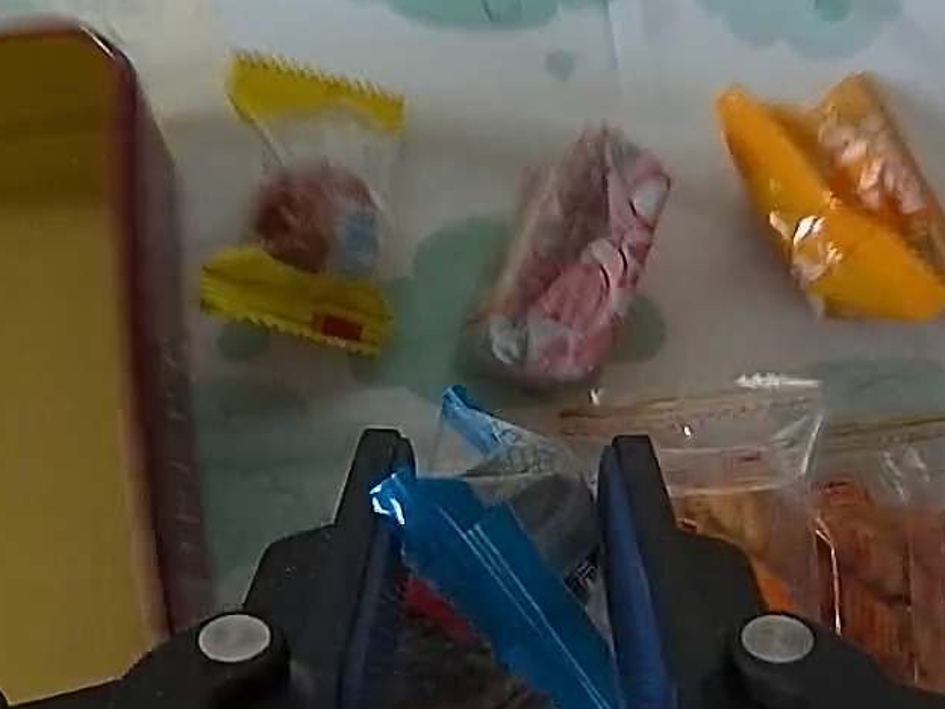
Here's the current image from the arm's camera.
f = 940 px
Which has less clearance from the photo's bottom edge, the blue seal at (502, 599) or the orange packet at (850, 197)?

the blue seal

Compared with panning right, does panning the camera left carry less or more chance of the yellow-wrapped sweet at (312, 212) blocking the middle of the view?

more

If the yellow-wrapped sweet at (312, 212) were pushed a little toward the right edge of the frame, would it get farther from the centre?

no

Would the blue seal at (502, 599) have a smaller row number than the pink-white packet at (577, 243) in an image array where row 0 is the top?

no

Sweeping the orange packet at (850, 197) away from the pink-white packet at (577, 243) means moving it which way in the image, right or left?

right

If the image is rotated 180 degrees, which side of the blue seal at (502, 599) does the orange packet at (850, 197) end up on: right or left?

left

